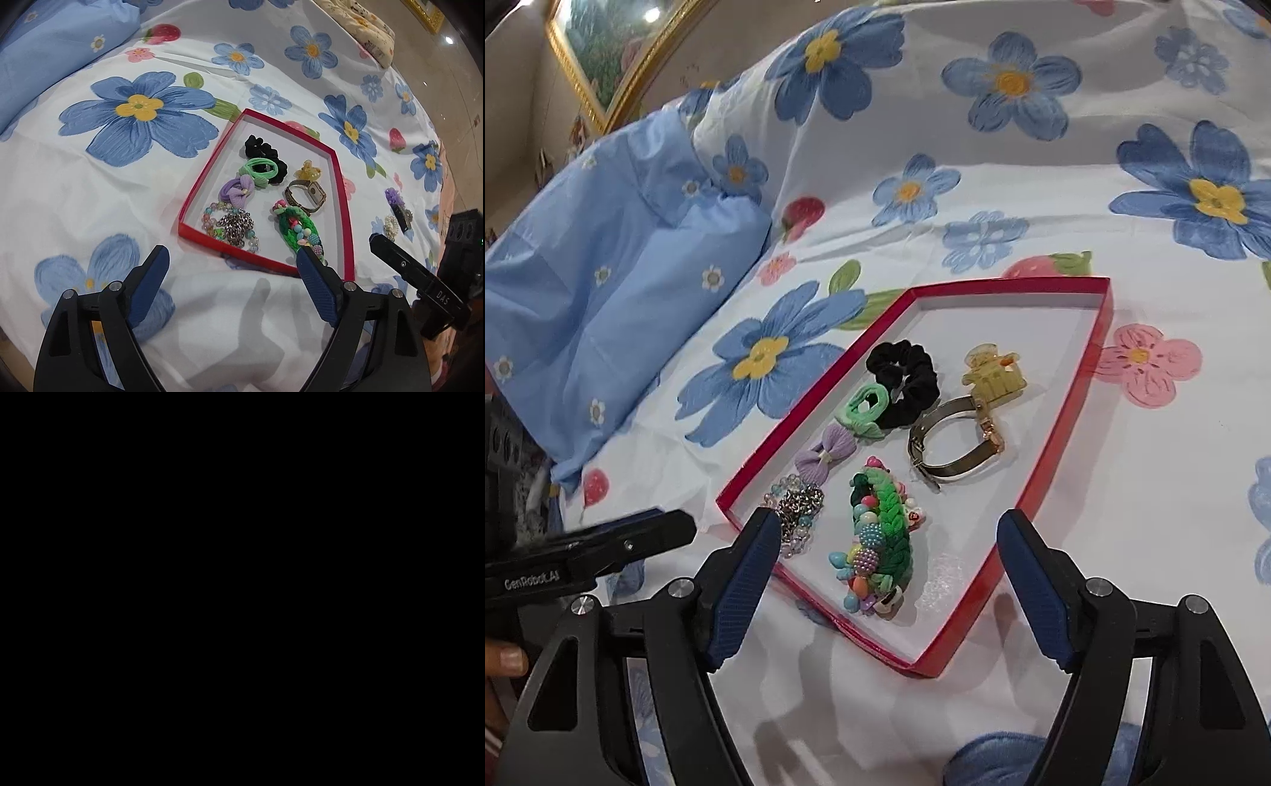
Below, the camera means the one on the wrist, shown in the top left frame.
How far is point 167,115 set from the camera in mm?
273

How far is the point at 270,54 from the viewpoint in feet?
1.348

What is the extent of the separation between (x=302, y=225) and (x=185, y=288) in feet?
0.527

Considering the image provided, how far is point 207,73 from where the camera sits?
0.381 m

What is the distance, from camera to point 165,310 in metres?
0.097

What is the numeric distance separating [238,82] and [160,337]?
499 millimetres

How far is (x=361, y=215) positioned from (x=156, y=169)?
0.368 m

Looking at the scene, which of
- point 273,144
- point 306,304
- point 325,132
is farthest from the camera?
point 325,132

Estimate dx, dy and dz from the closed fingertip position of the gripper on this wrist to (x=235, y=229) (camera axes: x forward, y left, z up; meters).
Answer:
(0.073, -0.003, 0.000)

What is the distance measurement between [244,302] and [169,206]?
0.407 ft

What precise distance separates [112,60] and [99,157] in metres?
0.343

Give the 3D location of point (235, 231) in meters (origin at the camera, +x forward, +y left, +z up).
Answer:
(0.203, -0.003, -0.036)

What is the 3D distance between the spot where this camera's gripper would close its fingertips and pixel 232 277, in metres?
0.027

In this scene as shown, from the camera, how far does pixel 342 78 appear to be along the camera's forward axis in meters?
0.437

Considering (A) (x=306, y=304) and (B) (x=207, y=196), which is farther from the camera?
(B) (x=207, y=196)

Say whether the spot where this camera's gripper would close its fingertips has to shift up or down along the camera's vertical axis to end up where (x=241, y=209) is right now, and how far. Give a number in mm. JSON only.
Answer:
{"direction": "up", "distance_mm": 21}

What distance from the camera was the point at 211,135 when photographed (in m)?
0.285

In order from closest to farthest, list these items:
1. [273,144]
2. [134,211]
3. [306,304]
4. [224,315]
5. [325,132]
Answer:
[224,315] → [306,304] → [134,211] → [273,144] → [325,132]

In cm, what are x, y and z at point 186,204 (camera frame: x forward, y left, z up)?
(17.9, 4.5, -0.6)

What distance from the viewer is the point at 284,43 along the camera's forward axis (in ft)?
1.241

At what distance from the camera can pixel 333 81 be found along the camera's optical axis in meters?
0.444

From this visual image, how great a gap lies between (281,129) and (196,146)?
0.645ft

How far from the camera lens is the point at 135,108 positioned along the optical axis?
0.846 feet

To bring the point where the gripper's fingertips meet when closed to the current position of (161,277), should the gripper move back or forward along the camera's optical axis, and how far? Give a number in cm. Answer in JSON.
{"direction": "back", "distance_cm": 3.7}

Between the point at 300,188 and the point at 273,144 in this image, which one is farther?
the point at 273,144

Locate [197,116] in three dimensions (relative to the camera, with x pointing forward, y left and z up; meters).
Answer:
(0.292, 0.062, 0.139)
